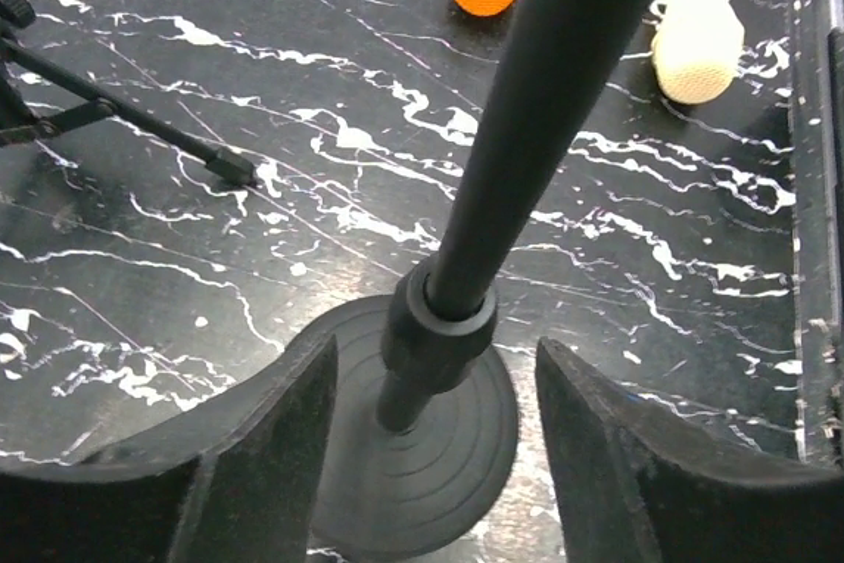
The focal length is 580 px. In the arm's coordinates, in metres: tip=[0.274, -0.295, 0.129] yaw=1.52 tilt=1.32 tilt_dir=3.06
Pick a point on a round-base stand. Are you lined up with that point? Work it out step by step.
Round-base stand: at (402, 494)
Where the gripper would land if lowered straight down: (435, 349)
Gap right in the picture ~ 0.002 m
Gap up in the picture ~ -0.026 m
Picture right, in the arm's axes = (cos(yaw), sin(yaw)) = (cos(1.52), sin(1.52)) = (0.051, 0.999)
Picture up, in the arm's axes = (-sin(yaw), cos(yaw)) = (-0.999, 0.051)
Move = gap right * picture right + gap up * picture up = 0.002 * (0.051, 0.999) + (-0.026) * (-0.999, 0.051) = (0.026, 0.001) m
Target = tip + move = (0.274, -0.295) + (0.026, 0.001) = (0.300, -0.294) m
Length of the move = sqrt(0.026**2 + 0.001**2) = 0.026 m
Lined up (within 0.02 m)? 0.026 >= 0.02, so no
